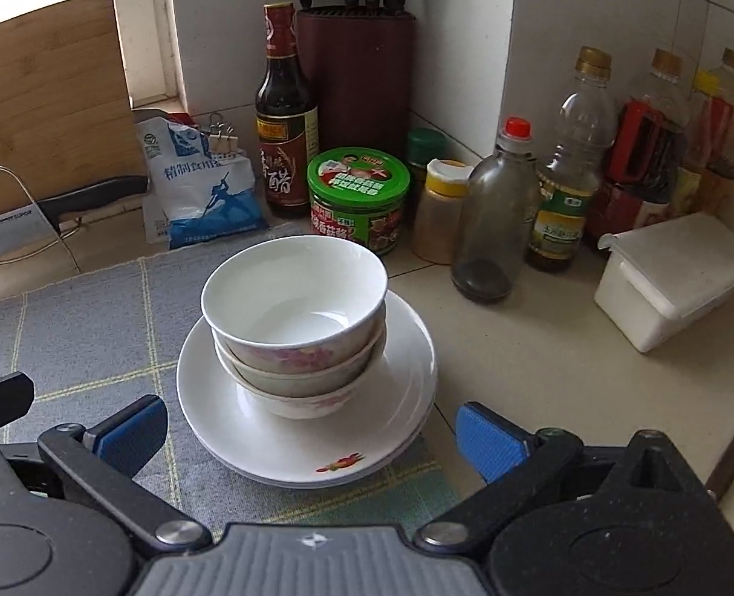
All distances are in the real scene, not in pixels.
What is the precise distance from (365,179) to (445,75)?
146 mm

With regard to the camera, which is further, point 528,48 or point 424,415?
point 528,48

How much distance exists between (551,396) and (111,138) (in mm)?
499

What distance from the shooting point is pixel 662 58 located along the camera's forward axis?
348 mm

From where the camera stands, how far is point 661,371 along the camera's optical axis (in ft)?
1.21

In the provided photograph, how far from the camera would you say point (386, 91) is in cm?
46.1

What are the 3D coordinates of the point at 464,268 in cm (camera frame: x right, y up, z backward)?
(9.1, 2.8, -41.4)

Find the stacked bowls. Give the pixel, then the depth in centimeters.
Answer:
[294, 328], 29.2 centimeters

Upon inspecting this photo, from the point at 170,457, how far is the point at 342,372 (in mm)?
150

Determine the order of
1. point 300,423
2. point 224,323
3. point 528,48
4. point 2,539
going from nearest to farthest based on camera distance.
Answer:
point 2,539 → point 224,323 → point 300,423 → point 528,48

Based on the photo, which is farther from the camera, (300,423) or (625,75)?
(625,75)

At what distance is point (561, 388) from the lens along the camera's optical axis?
0.35 metres

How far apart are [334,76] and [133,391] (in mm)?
364

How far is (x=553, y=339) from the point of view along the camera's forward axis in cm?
39.3

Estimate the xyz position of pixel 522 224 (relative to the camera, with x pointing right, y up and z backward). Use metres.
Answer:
(0.131, 0.061, -0.361)

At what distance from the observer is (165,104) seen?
535 mm

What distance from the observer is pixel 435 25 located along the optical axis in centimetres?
40.8

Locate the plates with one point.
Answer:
(390, 428)

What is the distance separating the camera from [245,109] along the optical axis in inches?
20.15
